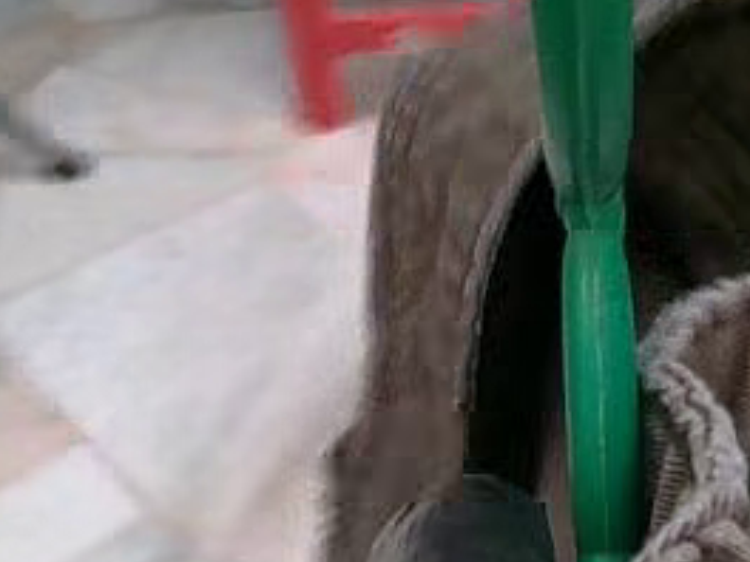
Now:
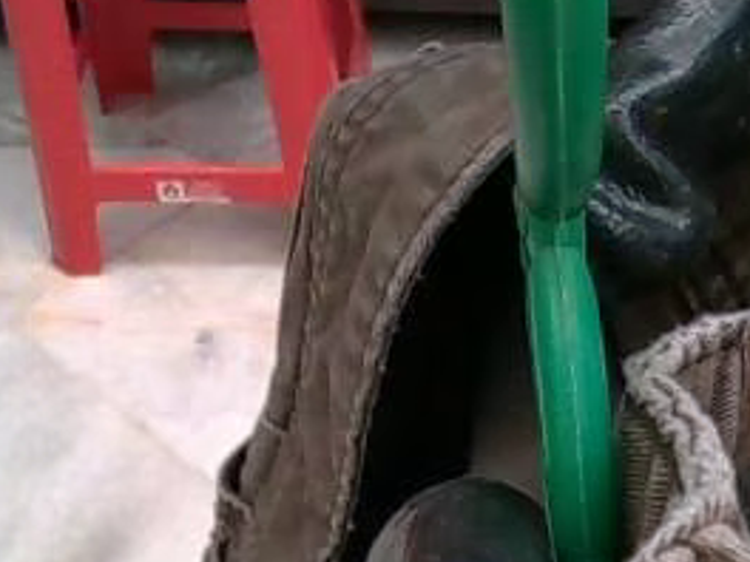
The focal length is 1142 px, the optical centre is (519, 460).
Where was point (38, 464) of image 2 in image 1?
[292, 310]
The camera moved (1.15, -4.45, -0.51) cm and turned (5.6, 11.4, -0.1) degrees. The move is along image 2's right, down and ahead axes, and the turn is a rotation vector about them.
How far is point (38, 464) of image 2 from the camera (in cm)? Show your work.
In image 1: (292, 310)
Lens distortion: small
Corrected for the turn = (292, 310) rotated by (-5.6, -11.4, 0.1) degrees = (46, 416)
Shift in y = 416 - 464 = -48 px
Pixels from centre = 416 - 460 = -44 px
Depth = (focal length × move down - pixels from centre × move ahead) / shift = (1142 × (-4.45) - (-44) × (-0.51)) / (-48) = (-5081.9 - 22.44) / (-48) = -5104.34 / (-48) = 106.3 cm
